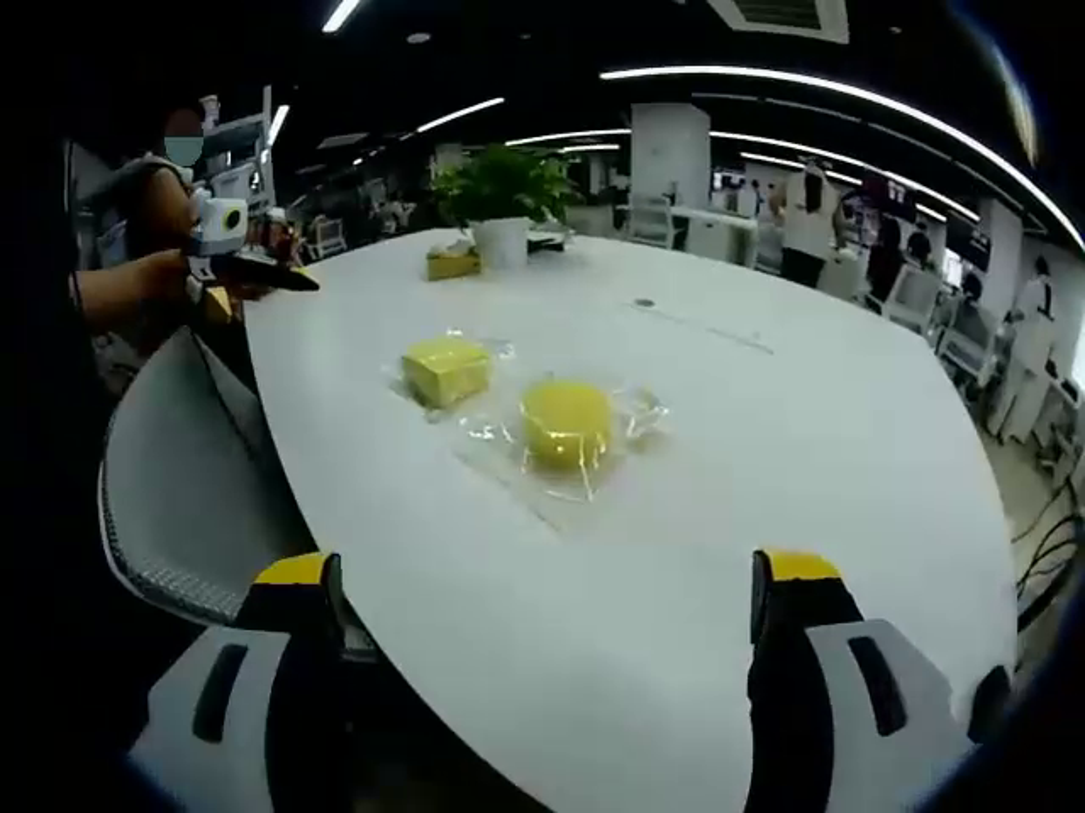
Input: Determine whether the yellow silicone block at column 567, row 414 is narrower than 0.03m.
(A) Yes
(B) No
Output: (B)
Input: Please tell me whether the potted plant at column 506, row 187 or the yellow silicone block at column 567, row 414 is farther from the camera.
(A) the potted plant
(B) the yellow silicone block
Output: (A)
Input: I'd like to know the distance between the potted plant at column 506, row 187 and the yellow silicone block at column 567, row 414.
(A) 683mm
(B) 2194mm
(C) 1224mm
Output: (A)
